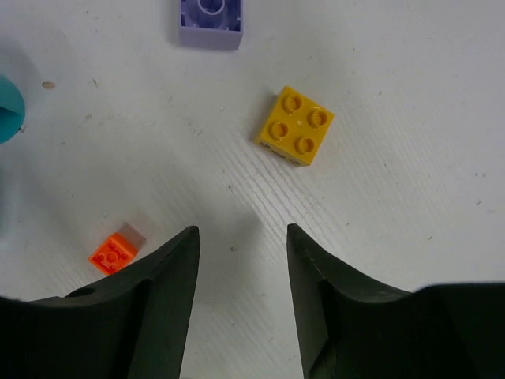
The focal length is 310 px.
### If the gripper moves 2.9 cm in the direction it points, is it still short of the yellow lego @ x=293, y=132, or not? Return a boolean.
true

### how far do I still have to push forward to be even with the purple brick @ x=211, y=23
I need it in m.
0.085 m

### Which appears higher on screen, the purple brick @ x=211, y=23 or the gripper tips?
the purple brick @ x=211, y=23

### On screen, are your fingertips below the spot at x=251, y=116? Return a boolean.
true

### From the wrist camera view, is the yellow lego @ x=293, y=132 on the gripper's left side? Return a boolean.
false

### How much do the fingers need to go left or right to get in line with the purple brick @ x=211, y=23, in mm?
16 mm left

